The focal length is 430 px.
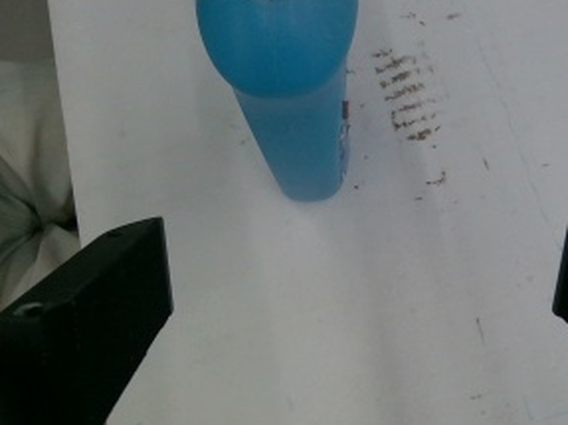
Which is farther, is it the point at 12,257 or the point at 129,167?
the point at 12,257

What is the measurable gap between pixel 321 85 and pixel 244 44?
0.027 meters

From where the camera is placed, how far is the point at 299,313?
0.272 m

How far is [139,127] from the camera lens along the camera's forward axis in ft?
1.016

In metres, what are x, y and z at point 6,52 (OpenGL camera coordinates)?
(-0.678, 0.395, -1.115)

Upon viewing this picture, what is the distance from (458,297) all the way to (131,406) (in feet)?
0.701

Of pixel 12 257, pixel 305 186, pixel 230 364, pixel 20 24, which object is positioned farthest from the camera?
pixel 20 24

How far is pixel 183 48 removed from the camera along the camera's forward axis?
0.317 meters

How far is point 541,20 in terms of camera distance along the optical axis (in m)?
0.289

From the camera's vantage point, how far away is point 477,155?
0.907ft

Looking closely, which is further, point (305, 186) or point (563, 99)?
point (563, 99)

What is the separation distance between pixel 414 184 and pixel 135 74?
21.2cm

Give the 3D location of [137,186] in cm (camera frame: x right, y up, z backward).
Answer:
(-9.8, 1.7, -30.1)

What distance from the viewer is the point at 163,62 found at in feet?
1.041

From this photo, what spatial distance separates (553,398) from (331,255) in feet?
0.519

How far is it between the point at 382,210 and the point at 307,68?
16.4 centimetres

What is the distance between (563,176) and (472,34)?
0.118 meters

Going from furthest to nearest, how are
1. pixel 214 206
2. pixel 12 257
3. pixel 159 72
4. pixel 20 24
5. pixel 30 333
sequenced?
1. pixel 20 24
2. pixel 12 257
3. pixel 159 72
4. pixel 214 206
5. pixel 30 333

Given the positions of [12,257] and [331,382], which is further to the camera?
[12,257]

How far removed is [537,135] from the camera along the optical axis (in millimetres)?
274

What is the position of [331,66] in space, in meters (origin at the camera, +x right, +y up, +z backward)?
(0.015, 0.045, -0.132)

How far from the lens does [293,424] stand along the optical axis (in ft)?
0.852

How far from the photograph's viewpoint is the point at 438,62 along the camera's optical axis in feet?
0.958
